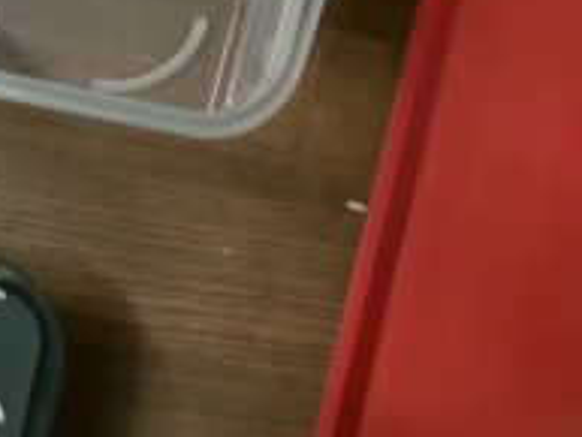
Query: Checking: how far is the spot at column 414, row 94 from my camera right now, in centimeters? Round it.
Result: Depth: 29 cm.
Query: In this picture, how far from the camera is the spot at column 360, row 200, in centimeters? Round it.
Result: The depth is 30 cm.
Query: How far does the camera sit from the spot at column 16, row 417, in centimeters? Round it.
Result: About 28 cm from the camera.
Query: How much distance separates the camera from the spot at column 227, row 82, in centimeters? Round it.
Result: Around 30 cm.
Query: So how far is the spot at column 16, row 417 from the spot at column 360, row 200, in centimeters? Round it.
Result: Straight line: 12 cm.
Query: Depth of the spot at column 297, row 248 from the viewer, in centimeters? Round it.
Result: That's 30 cm.
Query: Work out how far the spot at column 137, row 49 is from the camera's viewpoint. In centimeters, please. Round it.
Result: It's 29 cm away.
